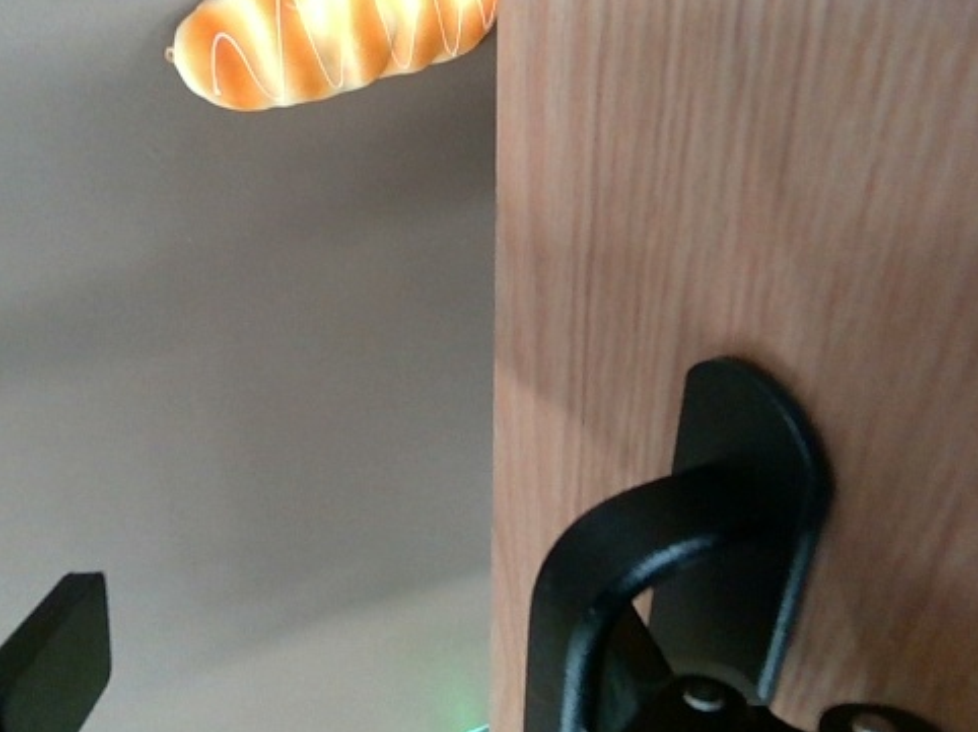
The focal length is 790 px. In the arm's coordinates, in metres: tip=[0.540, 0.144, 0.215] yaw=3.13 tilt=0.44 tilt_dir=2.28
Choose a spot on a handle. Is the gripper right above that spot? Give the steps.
Handle: at (692, 589)
Going straight down, the gripper lands at: (213, 190)
Error right in the picture ≈ 0.059 m
Error up in the picture ≈ 0.007 m (measured parallel to the ground, though from here the point appears below the landing spot)
Picture right, in the arm's axes = (cos(yaw), sin(yaw)) = (cos(3.13), sin(3.13)) = (-1.000, 0.012)
Picture up, in the arm's axes = (-sin(yaw), cos(yaw)) = (-0.012, -1.000)
Move = error right × picture right + error up × picture up = 0.059 × (-1.000, 0.012) + 0.007 × (-0.012, -1.000) = (-0.059, -0.006) m
Target = tip + move = (0.540, 0.144) + (-0.059, -0.006) = (0.481, 0.138) m
Length of the move = √((-0.059)² + (-0.006)²) = 0.059 m
Lined up (within 0.02 m)? 0.059 ≥ 0.02, so no
